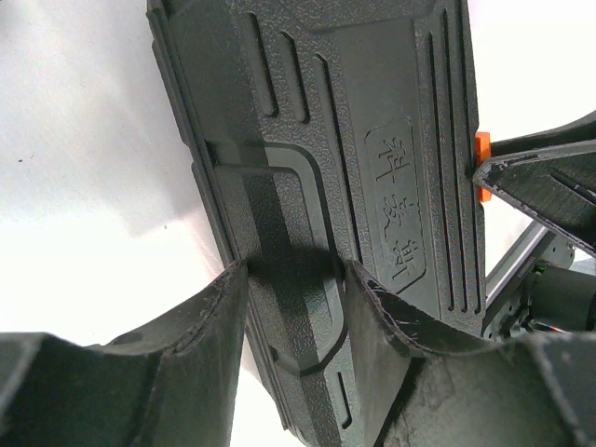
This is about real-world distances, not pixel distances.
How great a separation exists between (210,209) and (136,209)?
0.04 meters

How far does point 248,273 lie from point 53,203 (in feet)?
0.27

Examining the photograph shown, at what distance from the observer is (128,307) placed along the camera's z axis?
16.6 centimetres

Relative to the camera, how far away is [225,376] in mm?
100

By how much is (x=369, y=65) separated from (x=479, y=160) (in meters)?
0.09

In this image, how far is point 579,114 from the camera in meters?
0.42

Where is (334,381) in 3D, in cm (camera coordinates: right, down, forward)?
(1.5, 6.9, 15.9)

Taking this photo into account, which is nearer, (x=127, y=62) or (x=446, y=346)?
(x=446, y=346)

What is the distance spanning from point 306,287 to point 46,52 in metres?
0.13

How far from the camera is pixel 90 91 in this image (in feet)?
0.47

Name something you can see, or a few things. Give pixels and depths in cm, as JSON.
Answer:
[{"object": "case", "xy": [372, 111], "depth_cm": 14.4}]

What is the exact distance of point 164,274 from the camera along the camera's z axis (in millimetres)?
173

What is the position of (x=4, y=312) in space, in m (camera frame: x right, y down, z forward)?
(-0.116, 0.034, 0.140)

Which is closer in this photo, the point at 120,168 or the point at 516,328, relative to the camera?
the point at 120,168

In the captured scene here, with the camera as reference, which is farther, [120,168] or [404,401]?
[120,168]

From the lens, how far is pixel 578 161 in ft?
0.58

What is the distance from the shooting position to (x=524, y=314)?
1.234ft

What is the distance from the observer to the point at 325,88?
0.13 m
